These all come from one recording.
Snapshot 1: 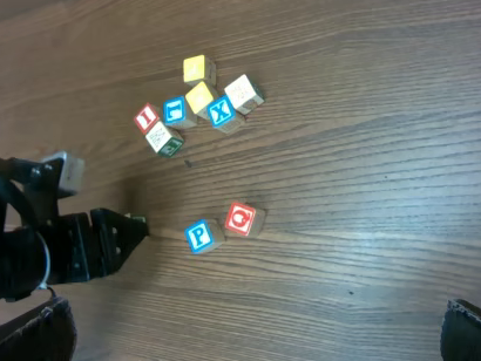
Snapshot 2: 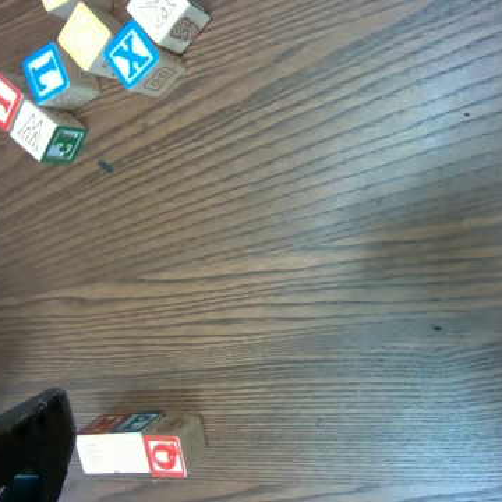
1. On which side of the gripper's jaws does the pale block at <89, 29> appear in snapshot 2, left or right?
Left.
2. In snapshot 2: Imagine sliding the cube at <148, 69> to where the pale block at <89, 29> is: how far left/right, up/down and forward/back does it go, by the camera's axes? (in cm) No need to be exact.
Left 4cm, then up 3cm, then forward 1cm.
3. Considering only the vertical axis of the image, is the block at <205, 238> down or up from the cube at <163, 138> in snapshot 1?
Down.
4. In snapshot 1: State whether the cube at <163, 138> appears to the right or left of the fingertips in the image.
Left.
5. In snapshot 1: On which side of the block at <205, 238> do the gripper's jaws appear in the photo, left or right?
Right.
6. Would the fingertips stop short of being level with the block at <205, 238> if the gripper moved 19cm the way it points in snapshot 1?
Yes.
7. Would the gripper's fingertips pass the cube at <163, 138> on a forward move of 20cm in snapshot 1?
No.
